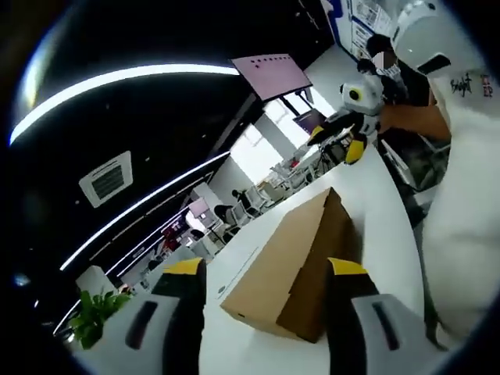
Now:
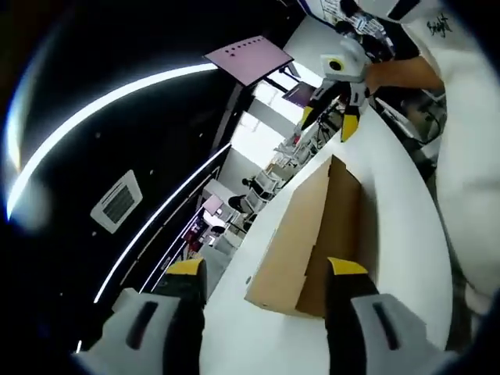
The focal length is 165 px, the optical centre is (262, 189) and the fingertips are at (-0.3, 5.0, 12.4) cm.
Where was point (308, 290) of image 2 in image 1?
[290, 308]
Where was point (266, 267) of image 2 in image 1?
[247, 280]
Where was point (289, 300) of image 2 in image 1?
[270, 313]
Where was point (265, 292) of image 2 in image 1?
[244, 302]
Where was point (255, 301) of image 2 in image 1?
[231, 310]
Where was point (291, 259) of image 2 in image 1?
[276, 277]
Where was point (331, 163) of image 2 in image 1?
[328, 195]
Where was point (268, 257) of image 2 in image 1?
[251, 271]
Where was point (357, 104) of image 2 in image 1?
[366, 133]
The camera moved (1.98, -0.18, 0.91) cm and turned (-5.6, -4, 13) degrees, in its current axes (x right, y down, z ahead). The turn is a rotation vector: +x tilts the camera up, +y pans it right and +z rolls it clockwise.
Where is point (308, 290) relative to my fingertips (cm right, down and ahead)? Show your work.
Same point in image 1: (290, 308)
Lens distortion: too large to triangulate
Depth ≈ 15.0 cm
Right of the camera ≈ 5.1 cm
Down from the camera ≈ 11.0 cm
From the fingertips = (right, down, depth) − fingertips = (5.1, 11.0, 15.0) − (-0.3, 5.0, 12.4) = (5.4, 6.0, 2.6) cm
Between the fingers? no
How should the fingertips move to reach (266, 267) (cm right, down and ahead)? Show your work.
Same point in image 1: (247, 280)
Lens distortion: noticeable, but triangulation still works here
Without the rotation = (247, 280) rotated by (5.6, 4, -13) degrees = (277, 260)
Shift in x = 277 − 266 = 11 px
Pixels from centre = 277 − 262 = 15 px
Depth = (focal length × move right − pixels from centre × move ahead) ÷ shift = (165 × 1.98 − 15 × 0.91) ÷ 11 = (326.7 − 13.65) ÷ 11 = 313.05 ÷ 11 = 28.5 cm
Right of the camera ≈ 0.7 cm
Down from the camera ≈ 14.6 cm
From the fingertips = (right, down, depth) − fingertips = (0.7, 14.6, 28.5) − (-0.3, 5.0, 12.4) = (1.0, 9.6, 16.1) cm
Between the fingers? no
